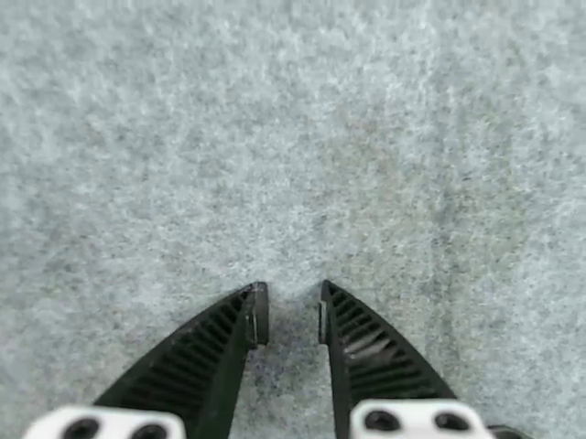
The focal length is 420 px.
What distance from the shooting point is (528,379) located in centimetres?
13.9

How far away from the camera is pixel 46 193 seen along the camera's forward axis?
0.108 metres

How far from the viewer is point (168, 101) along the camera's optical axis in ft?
0.338

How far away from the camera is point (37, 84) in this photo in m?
0.100

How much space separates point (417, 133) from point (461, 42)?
2.4 cm

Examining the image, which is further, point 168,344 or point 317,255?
point 317,255

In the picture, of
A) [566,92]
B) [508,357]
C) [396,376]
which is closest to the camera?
[396,376]

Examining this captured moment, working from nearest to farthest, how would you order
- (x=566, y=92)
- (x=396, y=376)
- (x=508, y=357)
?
1. (x=396, y=376)
2. (x=566, y=92)
3. (x=508, y=357)

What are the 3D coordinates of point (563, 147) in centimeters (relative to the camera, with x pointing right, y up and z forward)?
(7.7, 1.8, 11.4)

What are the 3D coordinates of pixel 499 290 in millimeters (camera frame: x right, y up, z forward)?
(66, -23, 128)

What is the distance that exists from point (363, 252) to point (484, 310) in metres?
0.045

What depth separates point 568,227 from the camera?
12.3cm

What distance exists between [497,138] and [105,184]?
4.10 inches

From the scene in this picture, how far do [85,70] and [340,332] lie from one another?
8.7cm

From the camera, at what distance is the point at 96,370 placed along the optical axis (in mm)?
126

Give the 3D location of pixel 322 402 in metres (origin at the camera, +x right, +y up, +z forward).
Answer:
(0.013, -0.062, 0.137)

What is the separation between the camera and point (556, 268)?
127mm

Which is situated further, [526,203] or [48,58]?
[526,203]

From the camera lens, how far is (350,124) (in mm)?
108

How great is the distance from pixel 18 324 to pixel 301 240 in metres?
0.084

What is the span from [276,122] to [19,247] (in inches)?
3.01

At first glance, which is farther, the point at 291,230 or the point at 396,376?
the point at 291,230

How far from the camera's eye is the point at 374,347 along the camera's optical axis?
0.307 ft
